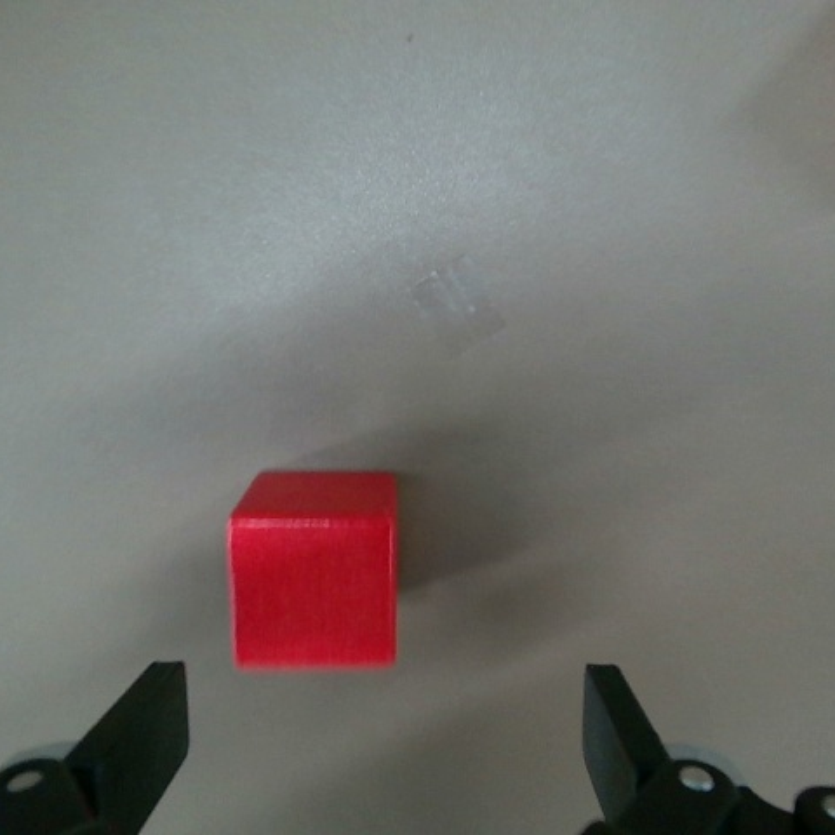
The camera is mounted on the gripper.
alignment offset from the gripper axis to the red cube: 2.5 centimetres to the left, 1.7 centimetres up
